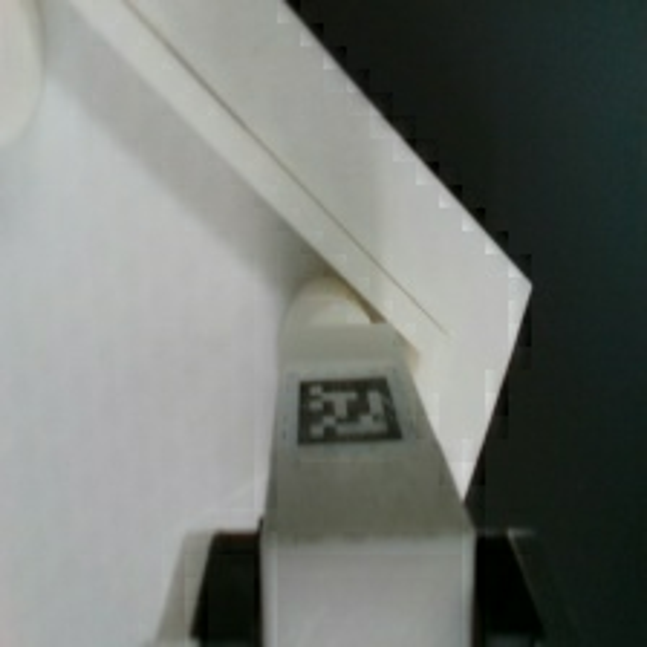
Checking: how far is point (41, 56) from my camera right now?
[A] 0.28 m
[B] 0.13 m
[C] 0.60 m
[D] 0.06 m
Answer: B
Are the camera and point (538, 501) separated by more than 0.07 m?
[A] No
[B] Yes
Answer: B
What is the distance between the camera and point (350, 567)?
[A] 0.06 m
[B] 0.04 m
Answer: A
Which is at less depth: point (587, 192) or point (313, 180)?
[A] point (587, 192)
[B] point (313, 180)
Answer: B
